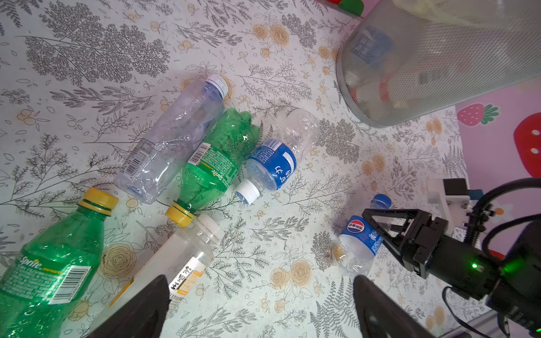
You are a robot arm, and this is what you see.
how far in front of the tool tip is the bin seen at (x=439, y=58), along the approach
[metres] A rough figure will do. Roughly 0.26 metres.
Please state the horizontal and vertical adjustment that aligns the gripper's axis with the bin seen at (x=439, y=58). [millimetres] Go 265 millimetres right and 110 millimetres up.
